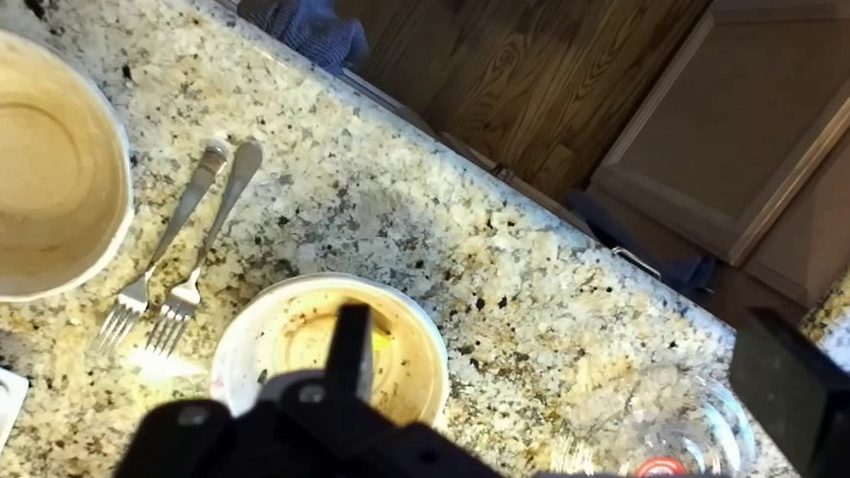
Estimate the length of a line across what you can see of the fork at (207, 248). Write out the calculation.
Real size ≈ 21.1 cm
Edges: (157, 353), (257, 145)
Apparent size = sqrt((257 - 157)^2 + (353 - 145)^2) = 231 px
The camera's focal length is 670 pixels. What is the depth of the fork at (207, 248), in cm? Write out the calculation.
Distance from the camera = focal length * real size / apparent size = 670 * 21.1 / 231 = 61.2 cm
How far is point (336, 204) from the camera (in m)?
0.583
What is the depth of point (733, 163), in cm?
100.3
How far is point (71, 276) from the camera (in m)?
0.528
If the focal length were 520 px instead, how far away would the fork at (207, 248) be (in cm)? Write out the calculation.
Distance from the camera = focal length * real size / apparent size = 520 * 21.1 / 231 = 47.5 cm
